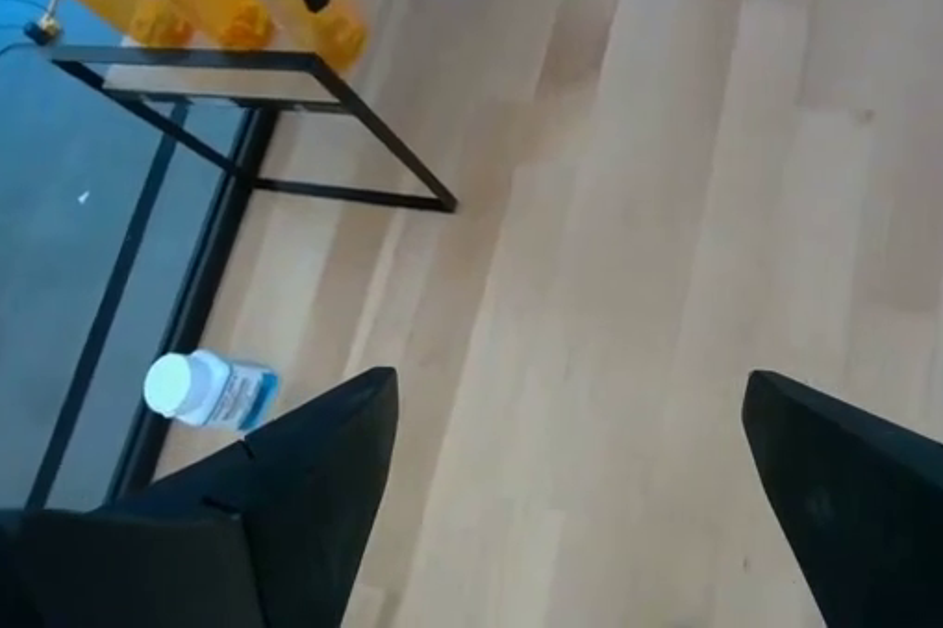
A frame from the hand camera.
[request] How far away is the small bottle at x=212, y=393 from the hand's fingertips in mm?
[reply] Approx. 375 mm
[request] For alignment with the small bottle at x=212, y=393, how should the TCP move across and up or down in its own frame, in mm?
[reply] Left: 221 mm, then down: 145 mm
